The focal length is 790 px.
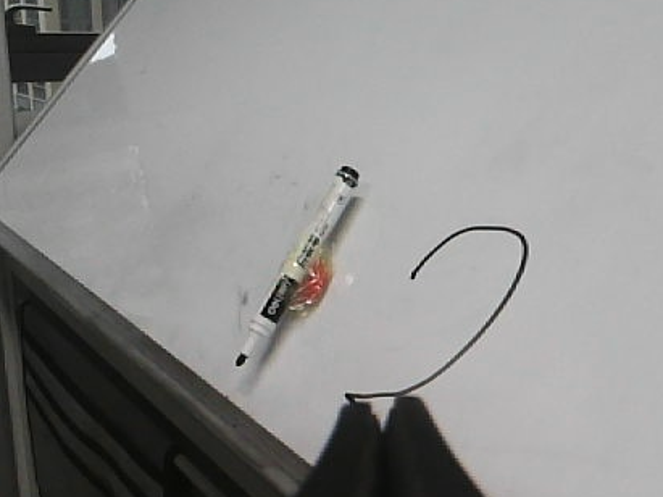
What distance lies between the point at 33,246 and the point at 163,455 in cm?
25.6

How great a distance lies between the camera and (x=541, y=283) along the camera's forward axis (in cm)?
38.0

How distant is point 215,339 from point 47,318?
1.365ft

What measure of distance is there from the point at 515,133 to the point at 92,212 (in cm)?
42.9

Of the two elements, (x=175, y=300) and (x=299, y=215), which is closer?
(x=299, y=215)

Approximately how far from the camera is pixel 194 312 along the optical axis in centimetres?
55.1

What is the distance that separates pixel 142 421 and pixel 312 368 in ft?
0.884

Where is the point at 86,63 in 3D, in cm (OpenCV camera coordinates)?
(-28.1, -21.3, 93.9)

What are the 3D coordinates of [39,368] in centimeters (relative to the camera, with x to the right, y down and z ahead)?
(-32.5, 13.4, 91.8)

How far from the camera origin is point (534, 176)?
0.417 meters

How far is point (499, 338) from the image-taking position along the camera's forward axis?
0.378 metres

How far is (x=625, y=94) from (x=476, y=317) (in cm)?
14.2

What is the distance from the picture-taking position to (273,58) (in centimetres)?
66.7

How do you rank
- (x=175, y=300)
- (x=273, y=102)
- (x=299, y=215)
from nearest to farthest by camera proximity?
(x=299, y=215) < (x=175, y=300) < (x=273, y=102)

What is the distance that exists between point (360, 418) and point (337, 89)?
0.498 metres

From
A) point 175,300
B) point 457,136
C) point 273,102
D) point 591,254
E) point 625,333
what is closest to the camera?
point 625,333

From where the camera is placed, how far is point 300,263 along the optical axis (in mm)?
472

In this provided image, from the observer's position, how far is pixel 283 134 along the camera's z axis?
0.598m

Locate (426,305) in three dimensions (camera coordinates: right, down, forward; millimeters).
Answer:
(51, 31, 419)

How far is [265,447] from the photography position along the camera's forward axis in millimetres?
437

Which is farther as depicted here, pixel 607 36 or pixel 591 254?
pixel 607 36

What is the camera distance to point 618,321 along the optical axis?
0.342 meters

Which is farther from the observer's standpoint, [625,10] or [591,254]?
[625,10]
